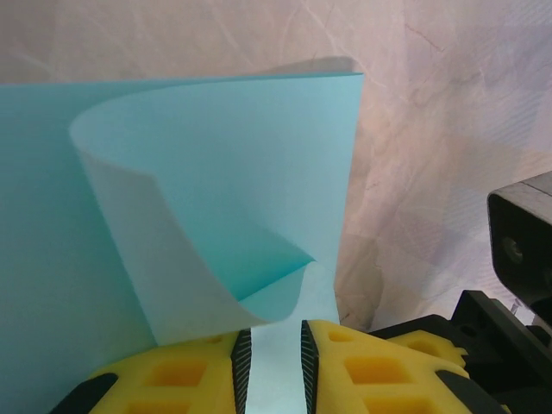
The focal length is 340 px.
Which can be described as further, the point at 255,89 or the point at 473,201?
the point at 473,201

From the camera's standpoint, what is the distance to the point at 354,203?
10.8 cm

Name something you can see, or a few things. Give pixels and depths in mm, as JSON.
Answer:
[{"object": "paper", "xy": [216, 172], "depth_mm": 67}]

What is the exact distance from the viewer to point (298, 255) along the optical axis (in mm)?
95

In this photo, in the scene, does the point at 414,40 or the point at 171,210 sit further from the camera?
the point at 414,40

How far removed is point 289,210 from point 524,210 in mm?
77

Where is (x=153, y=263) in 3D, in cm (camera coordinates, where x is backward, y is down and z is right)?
(-6.4, 1.1, -2.2)

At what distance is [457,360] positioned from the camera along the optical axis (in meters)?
0.12

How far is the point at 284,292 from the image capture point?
0.09 m

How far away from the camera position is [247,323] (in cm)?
8.7

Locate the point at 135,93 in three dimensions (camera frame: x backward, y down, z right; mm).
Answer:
(-53, -18, -21)

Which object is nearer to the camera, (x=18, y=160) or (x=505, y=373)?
(x=18, y=160)

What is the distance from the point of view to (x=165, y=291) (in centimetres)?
6.8

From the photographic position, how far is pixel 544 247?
0.337ft

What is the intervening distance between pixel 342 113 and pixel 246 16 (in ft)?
0.12

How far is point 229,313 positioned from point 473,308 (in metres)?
0.12

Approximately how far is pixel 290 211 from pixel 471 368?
99 millimetres

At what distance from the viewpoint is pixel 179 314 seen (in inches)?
2.85
